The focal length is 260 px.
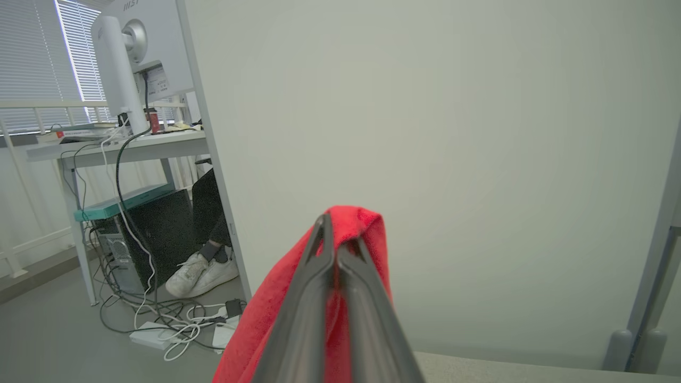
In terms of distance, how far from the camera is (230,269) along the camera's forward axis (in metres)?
1.229

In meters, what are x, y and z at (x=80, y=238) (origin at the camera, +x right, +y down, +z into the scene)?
(-1.140, 0.229, 1.094)

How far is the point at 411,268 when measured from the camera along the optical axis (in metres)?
0.511

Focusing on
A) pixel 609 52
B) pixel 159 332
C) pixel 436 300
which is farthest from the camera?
pixel 159 332

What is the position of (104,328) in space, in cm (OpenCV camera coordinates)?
(-95.8, 58.0, 101.2)

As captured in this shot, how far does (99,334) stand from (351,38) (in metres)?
1.400

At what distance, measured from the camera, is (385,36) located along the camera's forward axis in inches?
15.32

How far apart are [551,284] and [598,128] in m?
0.272

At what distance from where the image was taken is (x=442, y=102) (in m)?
0.409

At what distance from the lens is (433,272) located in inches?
19.72

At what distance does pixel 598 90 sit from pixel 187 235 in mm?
1507

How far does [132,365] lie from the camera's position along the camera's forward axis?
83.9 centimetres

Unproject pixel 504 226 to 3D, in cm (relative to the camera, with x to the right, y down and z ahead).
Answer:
(28.6, 7.0, 44.4)

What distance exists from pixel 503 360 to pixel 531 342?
70 millimetres

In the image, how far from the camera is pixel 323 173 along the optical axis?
49.5 centimetres

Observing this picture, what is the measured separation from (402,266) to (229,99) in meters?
0.465

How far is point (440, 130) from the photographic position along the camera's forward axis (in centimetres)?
42.4

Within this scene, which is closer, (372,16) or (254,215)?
(372,16)

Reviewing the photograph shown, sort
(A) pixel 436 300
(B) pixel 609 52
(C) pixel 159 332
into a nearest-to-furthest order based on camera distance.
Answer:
(B) pixel 609 52, (A) pixel 436 300, (C) pixel 159 332

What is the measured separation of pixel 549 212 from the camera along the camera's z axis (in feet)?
1.378

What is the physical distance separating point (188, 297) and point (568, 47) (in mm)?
1414

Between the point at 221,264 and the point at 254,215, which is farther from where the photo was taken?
the point at 221,264
